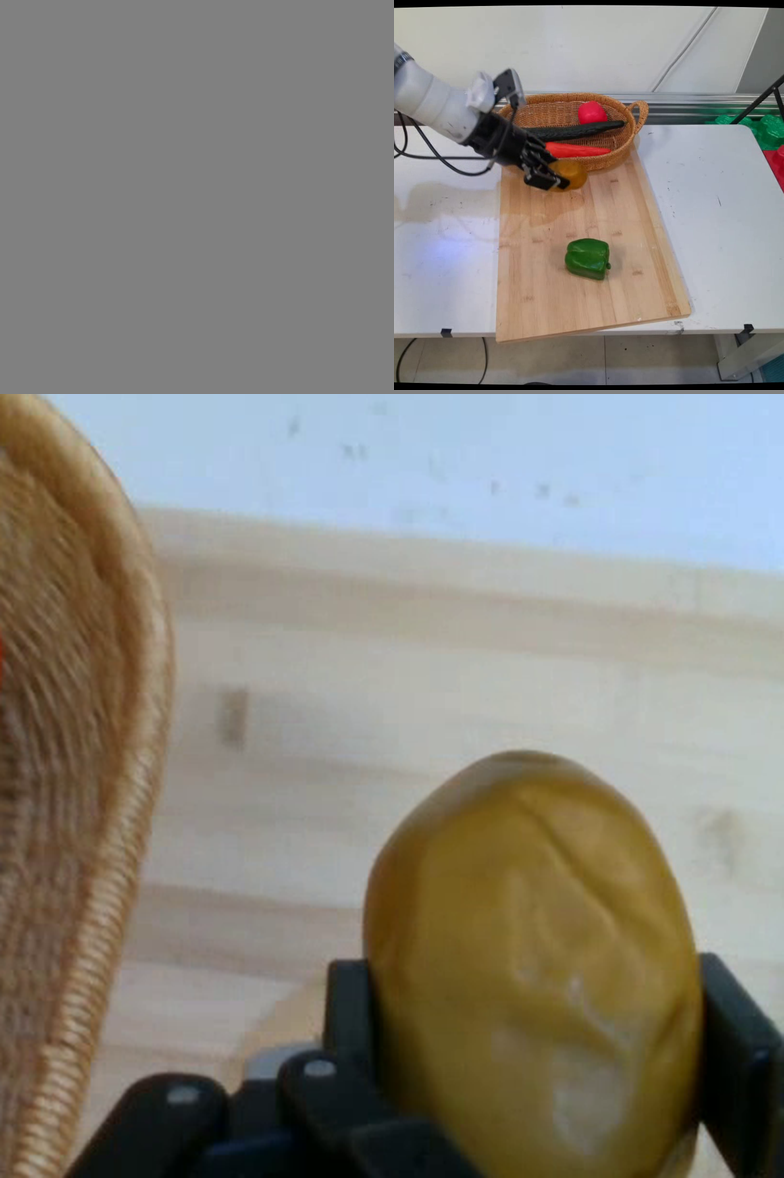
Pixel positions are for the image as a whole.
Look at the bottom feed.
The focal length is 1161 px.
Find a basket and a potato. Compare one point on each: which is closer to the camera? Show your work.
Basket: at (87, 739), depth ≈ 34.0 cm
Potato: at (536, 971), depth ≈ 15.6 cm
Depths: 15.6 < 34.0
Closer to the camera: potato
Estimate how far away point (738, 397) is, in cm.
44.5
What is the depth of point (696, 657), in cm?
37.8
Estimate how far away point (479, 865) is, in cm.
16.5
